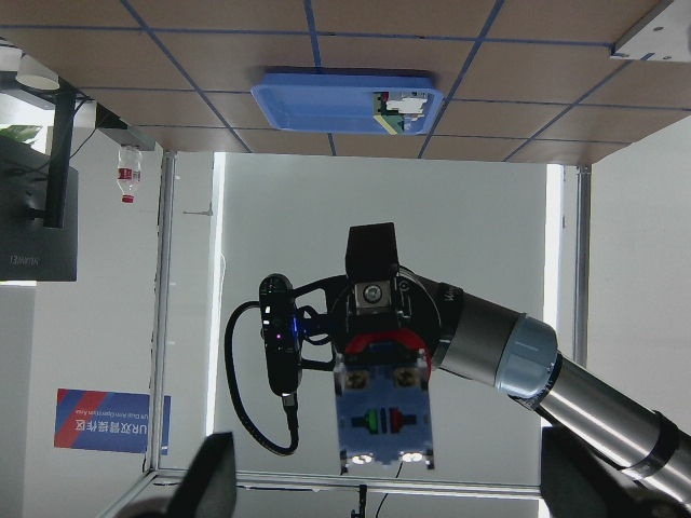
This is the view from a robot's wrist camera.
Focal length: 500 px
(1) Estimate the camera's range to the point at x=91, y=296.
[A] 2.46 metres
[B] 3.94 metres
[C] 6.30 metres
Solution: A
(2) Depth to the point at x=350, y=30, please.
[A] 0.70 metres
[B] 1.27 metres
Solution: A
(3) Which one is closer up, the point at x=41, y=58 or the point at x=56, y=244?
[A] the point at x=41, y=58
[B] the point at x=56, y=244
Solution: A
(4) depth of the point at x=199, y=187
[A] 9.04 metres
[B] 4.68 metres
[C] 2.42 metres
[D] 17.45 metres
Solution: C
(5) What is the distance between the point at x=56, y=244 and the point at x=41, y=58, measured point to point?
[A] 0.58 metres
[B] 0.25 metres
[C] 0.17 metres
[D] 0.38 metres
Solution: A
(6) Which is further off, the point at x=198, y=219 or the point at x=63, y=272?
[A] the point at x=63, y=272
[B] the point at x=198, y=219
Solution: B
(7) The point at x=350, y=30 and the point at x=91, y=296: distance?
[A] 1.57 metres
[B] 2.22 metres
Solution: B
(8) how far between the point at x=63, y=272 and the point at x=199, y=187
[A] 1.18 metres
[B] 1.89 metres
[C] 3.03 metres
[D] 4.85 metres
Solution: A
